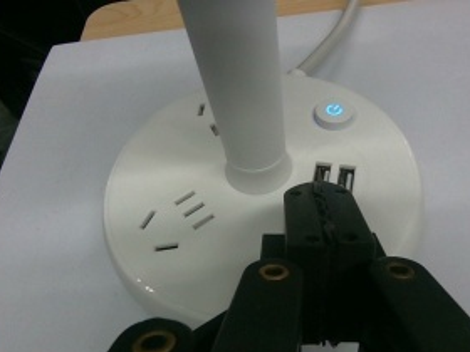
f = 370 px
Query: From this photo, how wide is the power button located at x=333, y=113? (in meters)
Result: 0.015 m.
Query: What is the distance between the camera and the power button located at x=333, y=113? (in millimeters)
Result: 146 mm.
